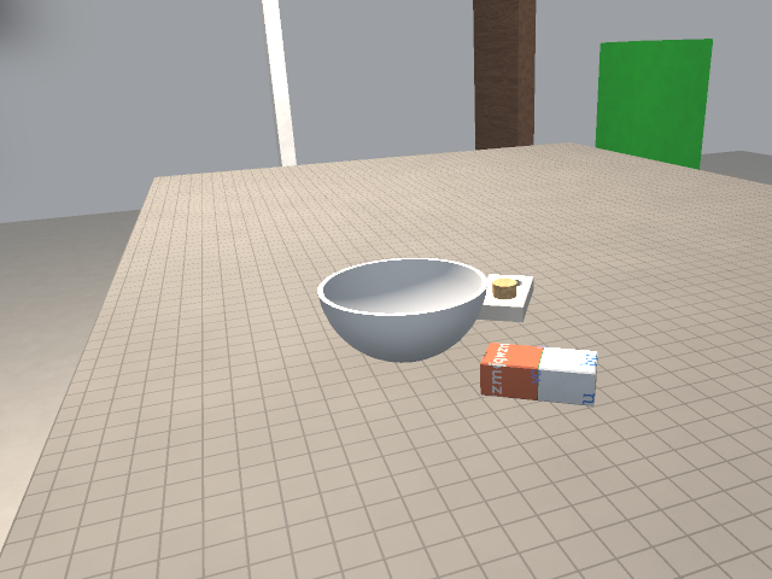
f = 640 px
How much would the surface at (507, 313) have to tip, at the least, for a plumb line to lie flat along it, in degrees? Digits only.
1
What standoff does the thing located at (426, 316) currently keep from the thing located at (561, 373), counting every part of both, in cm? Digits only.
1.7
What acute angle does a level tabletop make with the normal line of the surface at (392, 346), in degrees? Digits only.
31
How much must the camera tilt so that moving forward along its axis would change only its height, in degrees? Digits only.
70
